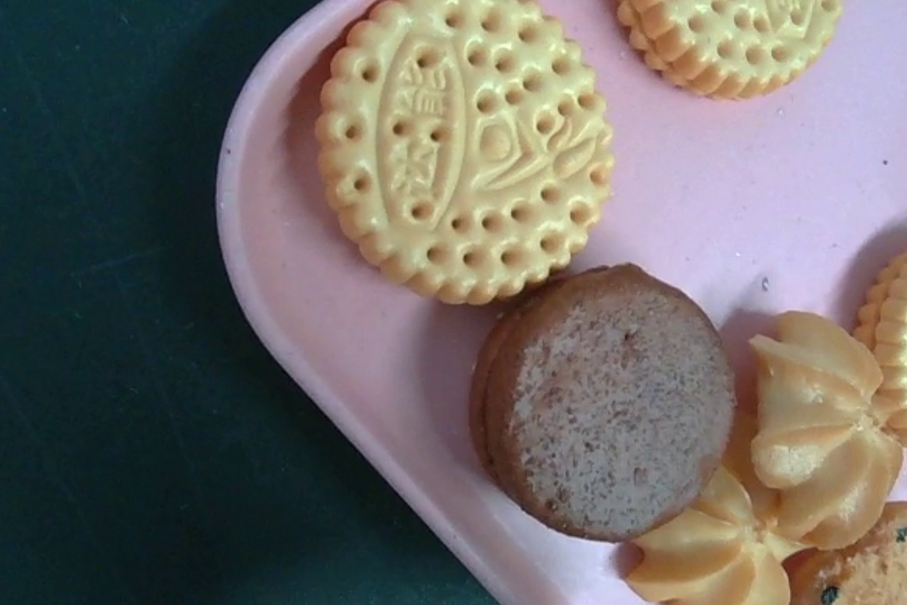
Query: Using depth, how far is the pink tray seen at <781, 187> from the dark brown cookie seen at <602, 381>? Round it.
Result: 6 cm
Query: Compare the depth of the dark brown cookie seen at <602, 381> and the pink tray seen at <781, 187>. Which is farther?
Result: the pink tray
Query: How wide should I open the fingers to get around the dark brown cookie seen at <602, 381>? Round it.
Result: 4 cm
